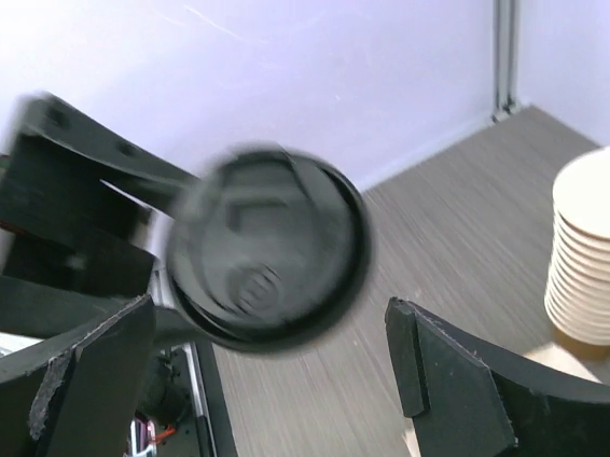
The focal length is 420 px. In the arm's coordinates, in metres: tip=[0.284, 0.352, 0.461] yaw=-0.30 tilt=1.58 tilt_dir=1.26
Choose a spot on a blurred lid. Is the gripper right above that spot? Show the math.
Blurred lid: at (266, 248)
Going straight down, the gripper lands at: (276, 316)
Gap right in the picture ≈ 0.001 m
Gap up in the picture ≈ 0.025 m
Picture right, in the arm's axes = (cos(yaw), sin(yaw)) = (cos(-0.30), sin(-0.30)) = (0.955, -0.296)
Picture up, in the arm's axes = (-sin(yaw), cos(yaw)) = (0.296, 0.955)
Move = gap right * picture right + gap up * picture up = 0.001 * (0.955, -0.296) + 0.025 * (0.296, 0.955) = (0.008, 0.024) m
Target = tip + move = (0.284, 0.352) + (0.008, 0.024) = (0.292, 0.376) m
Length of the move = sqrt(0.008^2 + 0.024^2) = 0.025 m
Lined up (within 0.02 m)? 0.025 >= 0.02, so no
